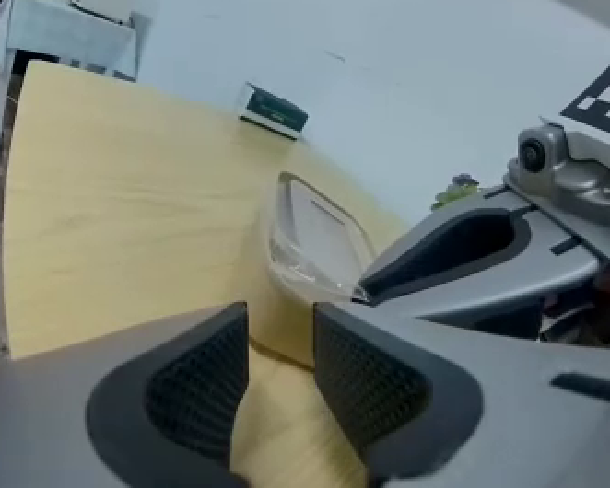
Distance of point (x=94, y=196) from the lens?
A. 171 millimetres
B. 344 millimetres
A.
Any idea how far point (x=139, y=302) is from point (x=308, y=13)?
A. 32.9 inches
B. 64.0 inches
A.
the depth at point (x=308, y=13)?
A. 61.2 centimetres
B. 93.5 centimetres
A.
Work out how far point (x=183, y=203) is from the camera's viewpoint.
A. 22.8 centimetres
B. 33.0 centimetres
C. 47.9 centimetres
A.
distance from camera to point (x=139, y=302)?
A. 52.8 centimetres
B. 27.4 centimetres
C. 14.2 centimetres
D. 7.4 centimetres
C.
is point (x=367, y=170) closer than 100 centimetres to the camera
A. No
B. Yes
B.
